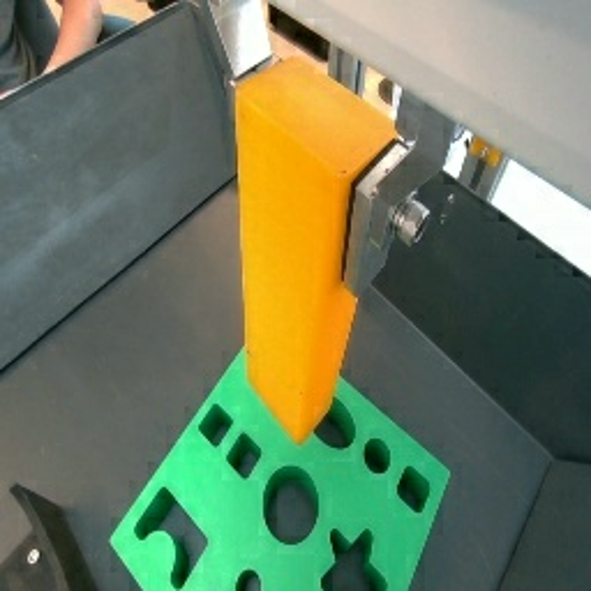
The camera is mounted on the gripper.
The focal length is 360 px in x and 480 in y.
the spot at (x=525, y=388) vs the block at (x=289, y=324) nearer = The block at (x=289, y=324)
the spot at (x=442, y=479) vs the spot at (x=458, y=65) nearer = The spot at (x=458, y=65)
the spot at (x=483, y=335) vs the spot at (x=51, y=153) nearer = The spot at (x=483, y=335)
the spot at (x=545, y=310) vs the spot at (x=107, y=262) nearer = The spot at (x=545, y=310)
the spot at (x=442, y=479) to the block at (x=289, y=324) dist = 26 cm
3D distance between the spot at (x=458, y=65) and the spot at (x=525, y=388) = 42 cm
